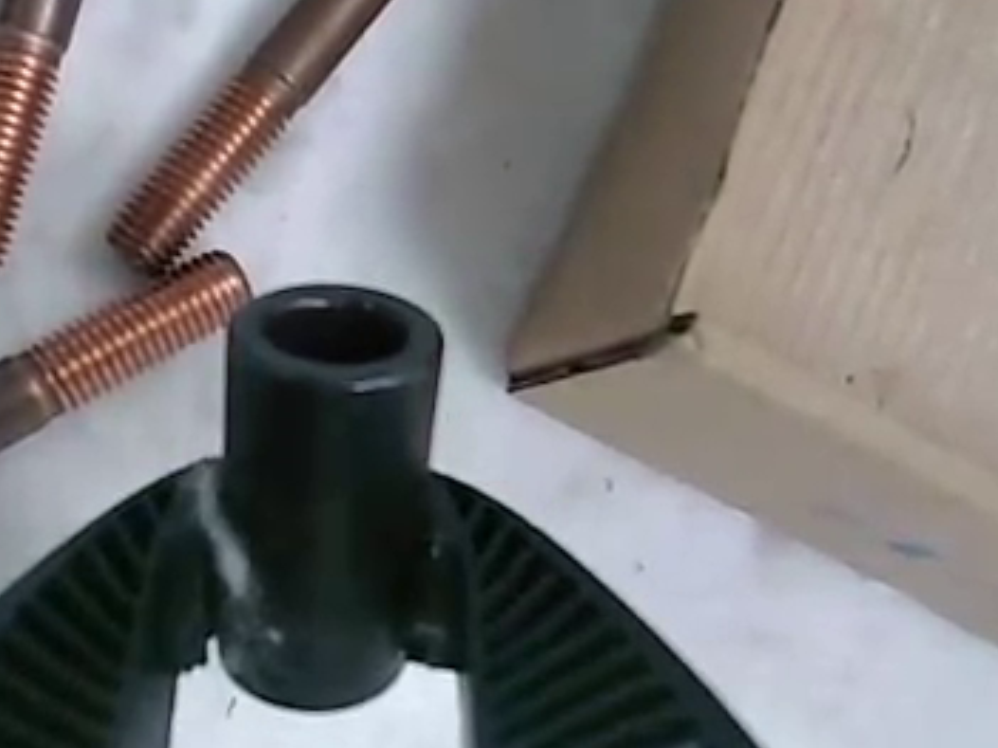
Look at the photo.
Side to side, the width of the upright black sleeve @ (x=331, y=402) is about 0.022 metres.
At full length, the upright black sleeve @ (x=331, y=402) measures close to 0.044 metres.
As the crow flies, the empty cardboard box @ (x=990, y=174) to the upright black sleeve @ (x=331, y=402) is 0.147 metres.
